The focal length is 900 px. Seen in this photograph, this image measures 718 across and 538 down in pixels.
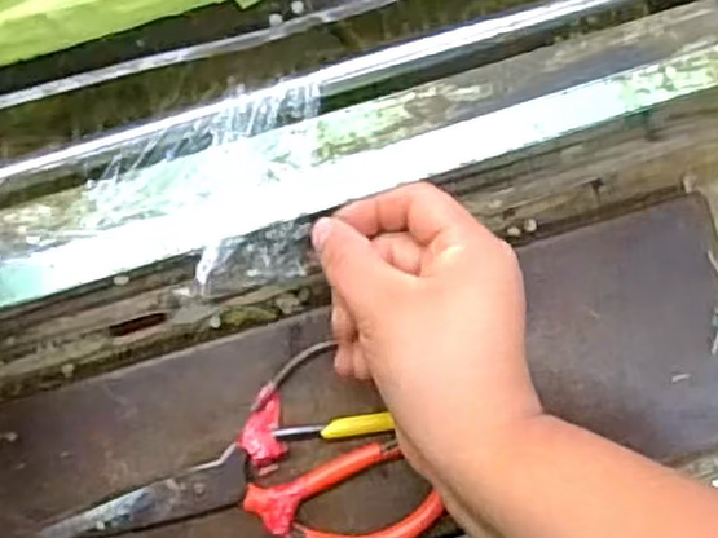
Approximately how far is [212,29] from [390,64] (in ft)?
0.273

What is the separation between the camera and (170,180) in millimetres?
395

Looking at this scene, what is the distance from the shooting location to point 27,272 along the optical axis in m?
0.387

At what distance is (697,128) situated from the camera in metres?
0.429

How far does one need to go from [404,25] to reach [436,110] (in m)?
0.106

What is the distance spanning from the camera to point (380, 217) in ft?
1.271

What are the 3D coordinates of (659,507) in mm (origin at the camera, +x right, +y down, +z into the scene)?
(107, 85, 320)

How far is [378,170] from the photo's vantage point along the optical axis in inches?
15.61

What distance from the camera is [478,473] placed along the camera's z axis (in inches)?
13.05

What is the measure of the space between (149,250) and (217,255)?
29 millimetres

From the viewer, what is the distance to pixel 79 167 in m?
0.400

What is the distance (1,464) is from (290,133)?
8.05 inches

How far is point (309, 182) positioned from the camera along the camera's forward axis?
15.51 inches

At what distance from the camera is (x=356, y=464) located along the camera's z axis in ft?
1.385

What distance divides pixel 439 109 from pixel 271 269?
0.108 meters

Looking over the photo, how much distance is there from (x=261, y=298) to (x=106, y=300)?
0.241 ft

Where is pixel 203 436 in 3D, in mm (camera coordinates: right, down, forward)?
(-73, 78, 425)

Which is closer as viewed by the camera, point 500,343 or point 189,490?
point 500,343

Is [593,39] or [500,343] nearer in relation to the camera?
[500,343]

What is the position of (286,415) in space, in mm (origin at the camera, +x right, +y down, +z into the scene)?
(-34, 69, 428)
